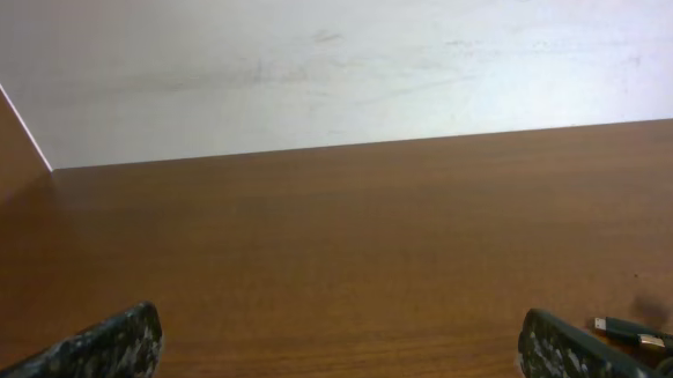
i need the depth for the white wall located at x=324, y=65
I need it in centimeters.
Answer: About 56.9 centimeters
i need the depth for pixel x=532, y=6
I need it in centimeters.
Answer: About 51.5 centimeters
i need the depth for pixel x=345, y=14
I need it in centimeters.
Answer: About 53.4 centimeters
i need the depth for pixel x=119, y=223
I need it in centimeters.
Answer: About 49.4 centimeters
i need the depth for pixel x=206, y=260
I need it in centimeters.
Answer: About 40.7 centimeters
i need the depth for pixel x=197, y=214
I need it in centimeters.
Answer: About 49.1 centimeters
